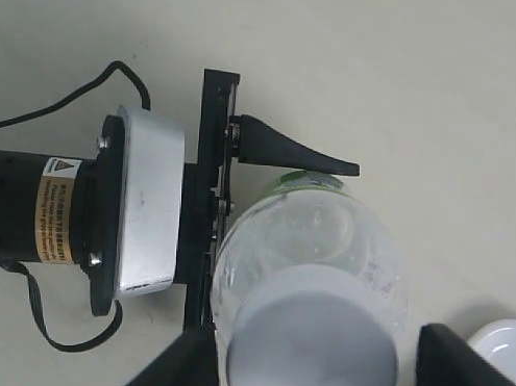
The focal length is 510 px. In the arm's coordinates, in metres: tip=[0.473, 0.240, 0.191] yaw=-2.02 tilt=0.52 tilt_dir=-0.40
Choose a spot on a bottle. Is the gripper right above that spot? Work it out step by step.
Bottle: at (309, 294)
Where the gripper would land: (319, 364)
Offset right in the picture: about -0.002 m
Offset up in the picture: about 0.016 m
Picture right, in the arm's axes = (cos(yaw), sin(yaw)) = (cos(-2.02), sin(-2.02)) = (-0.434, -0.901)
Picture up, in the arm's axes = (-sin(yaw), cos(yaw)) = (0.901, -0.434)
Move = offset right * picture right + offset up * picture up = -0.002 * (-0.434, -0.901) + 0.016 * (0.901, -0.434) = (0.015, -0.005) m
New position = tip + move = (0.473, 0.240) + (0.015, -0.005) = (0.488, 0.235) m
Length of the move = sqrt(0.015^2 + (-0.005)^2) = 0.016 m
Lined up (within 0.02 m)? 0.016 < 0.02, so yes
